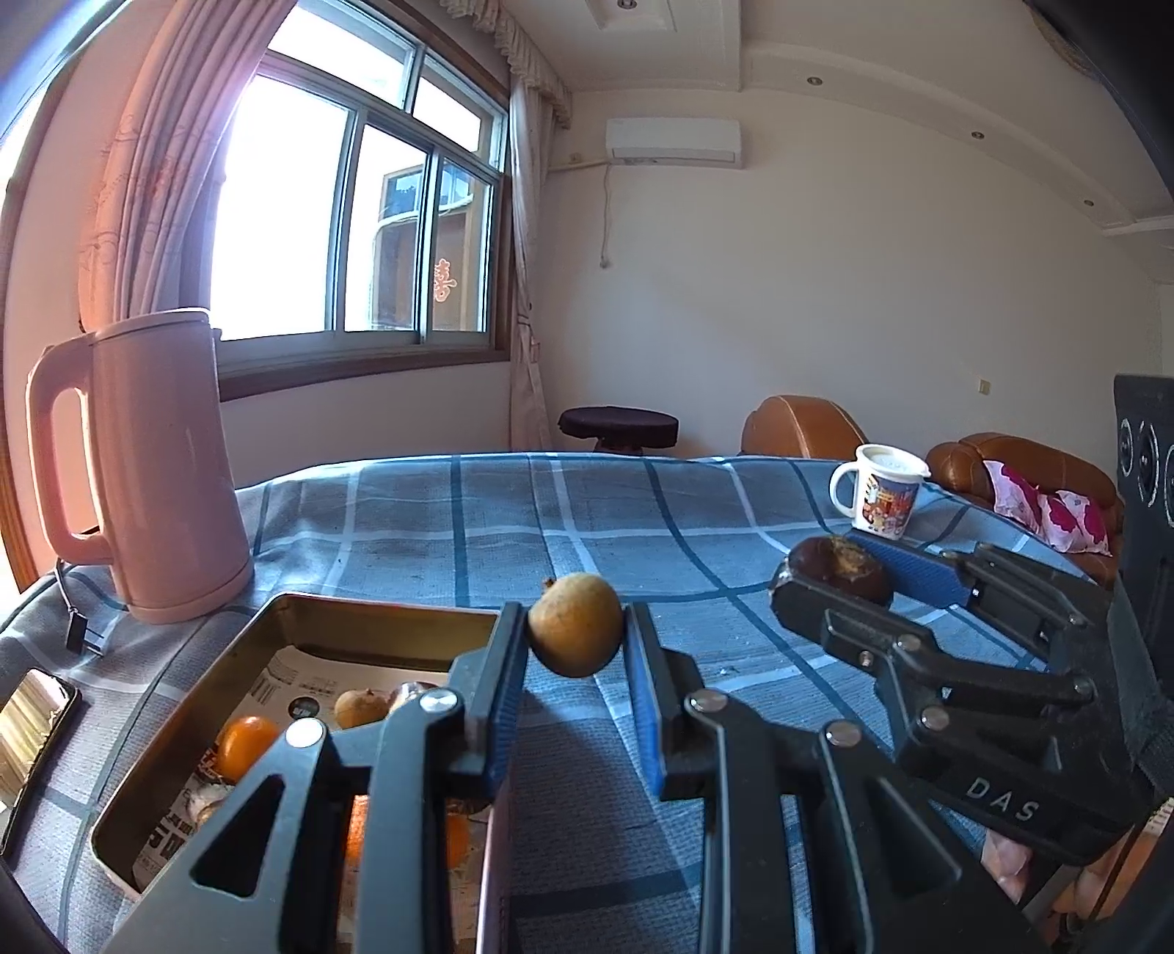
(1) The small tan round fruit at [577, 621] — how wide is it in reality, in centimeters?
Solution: Approximately 2.6 cm.
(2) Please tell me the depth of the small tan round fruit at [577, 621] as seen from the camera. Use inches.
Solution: Depth: 4.2 in.
